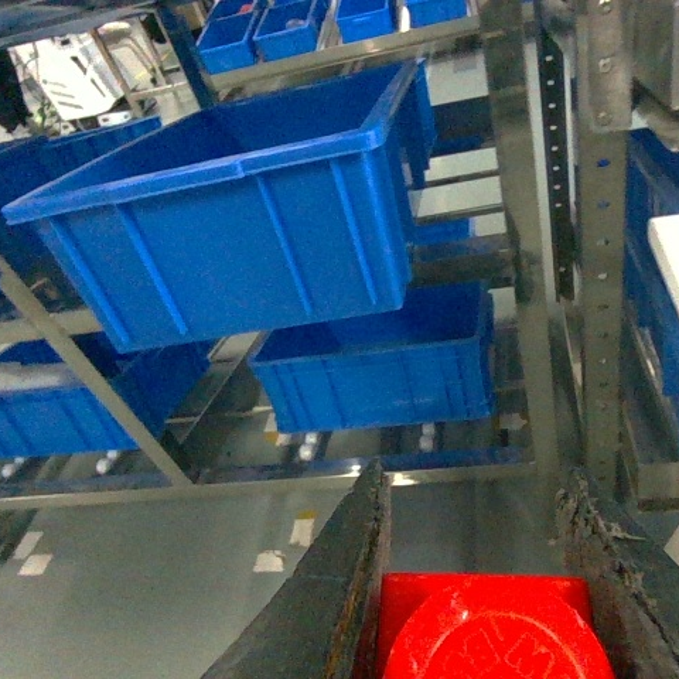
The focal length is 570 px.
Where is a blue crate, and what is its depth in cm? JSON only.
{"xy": [413, 364], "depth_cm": 98.2}
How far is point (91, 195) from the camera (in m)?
0.488
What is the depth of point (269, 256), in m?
0.522
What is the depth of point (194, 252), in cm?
52.3
